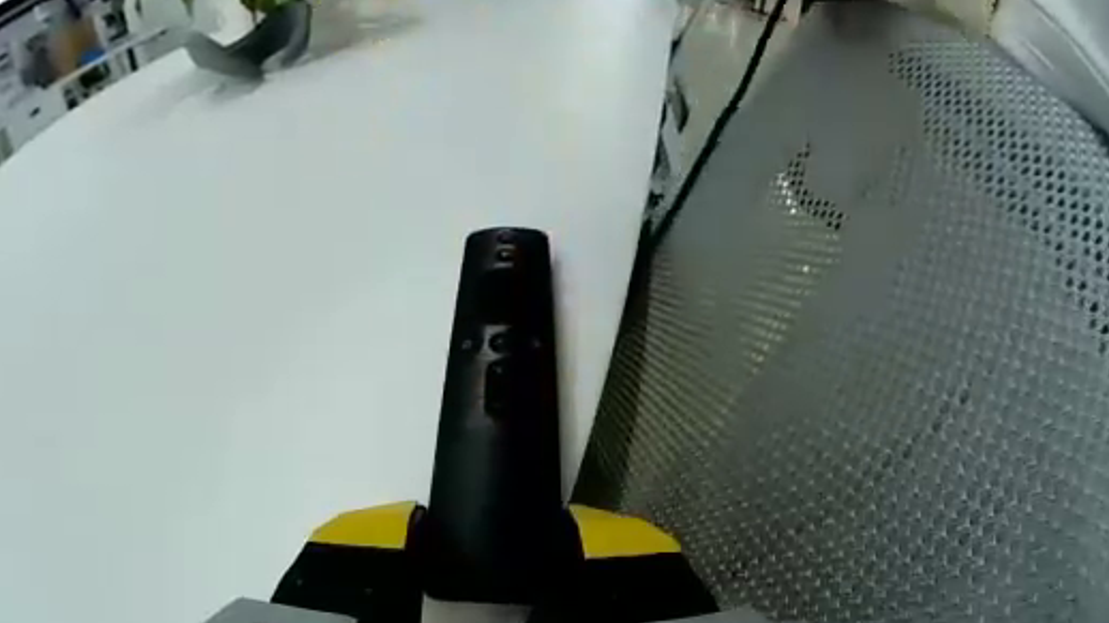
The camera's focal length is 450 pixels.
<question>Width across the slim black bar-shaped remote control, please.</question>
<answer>That'd be about 3.4 cm.</answer>
